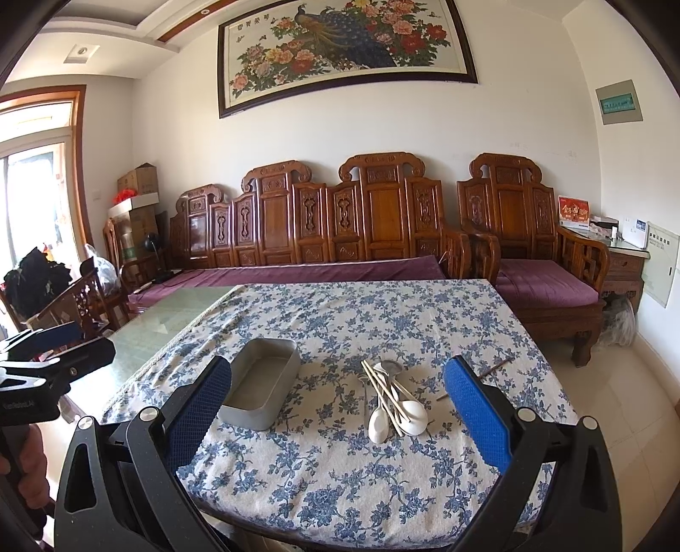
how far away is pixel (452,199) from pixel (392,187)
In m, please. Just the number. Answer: 0.38
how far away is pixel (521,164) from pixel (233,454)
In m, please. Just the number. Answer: 1.86
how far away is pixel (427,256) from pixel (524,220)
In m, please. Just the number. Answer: 0.68
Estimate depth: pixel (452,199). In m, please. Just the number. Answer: 1.43
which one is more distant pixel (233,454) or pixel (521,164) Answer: pixel (521,164)
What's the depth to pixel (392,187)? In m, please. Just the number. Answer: 1.44
